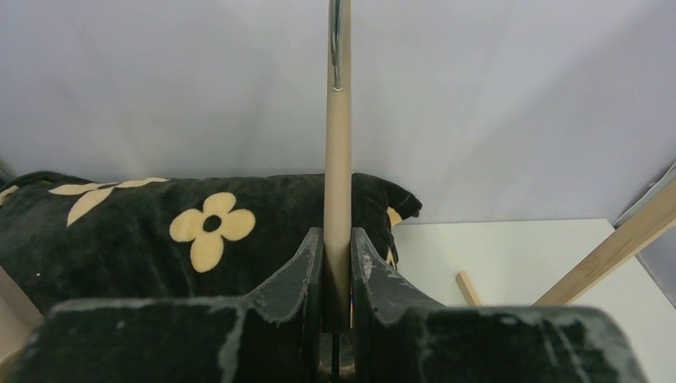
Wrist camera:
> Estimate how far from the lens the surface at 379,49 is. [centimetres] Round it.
About 46 centimeters.
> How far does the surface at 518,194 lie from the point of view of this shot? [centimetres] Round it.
About 70 centimeters.
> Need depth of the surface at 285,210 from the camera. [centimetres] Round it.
About 47 centimeters.
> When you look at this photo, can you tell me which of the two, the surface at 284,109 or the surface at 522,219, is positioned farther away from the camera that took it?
The surface at 522,219.
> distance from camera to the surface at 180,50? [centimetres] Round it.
About 44 centimeters.
